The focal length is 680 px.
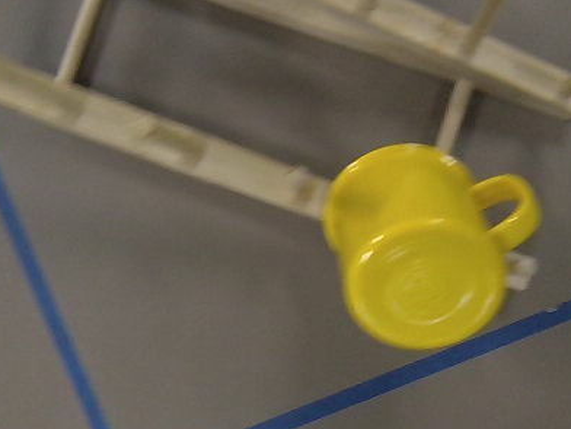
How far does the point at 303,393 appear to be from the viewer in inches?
15.12

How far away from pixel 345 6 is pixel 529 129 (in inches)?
5.29

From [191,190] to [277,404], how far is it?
0.133 m

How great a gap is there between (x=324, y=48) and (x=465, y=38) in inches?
3.18

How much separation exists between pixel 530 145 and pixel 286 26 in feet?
0.502

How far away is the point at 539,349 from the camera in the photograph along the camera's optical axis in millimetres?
374

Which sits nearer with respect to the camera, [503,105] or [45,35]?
[503,105]

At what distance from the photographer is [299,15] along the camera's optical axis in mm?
385

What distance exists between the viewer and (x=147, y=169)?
39.5 cm

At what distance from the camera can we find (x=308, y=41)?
15.26 inches

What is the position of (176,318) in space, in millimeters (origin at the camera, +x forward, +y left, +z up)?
(391, 63, -61)

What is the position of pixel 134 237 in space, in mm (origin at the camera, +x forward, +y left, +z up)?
(395, 88, -13)

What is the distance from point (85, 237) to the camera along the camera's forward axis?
39.7 centimetres

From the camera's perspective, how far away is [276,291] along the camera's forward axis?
38.7cm

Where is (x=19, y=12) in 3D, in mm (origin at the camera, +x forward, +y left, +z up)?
(407, 158, 120)

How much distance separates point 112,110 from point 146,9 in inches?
3.61

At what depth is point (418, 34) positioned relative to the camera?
33.2 cm

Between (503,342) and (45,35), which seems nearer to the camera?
(503,342)

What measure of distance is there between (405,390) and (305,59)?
0.643 ft

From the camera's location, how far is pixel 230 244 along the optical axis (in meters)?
0.390
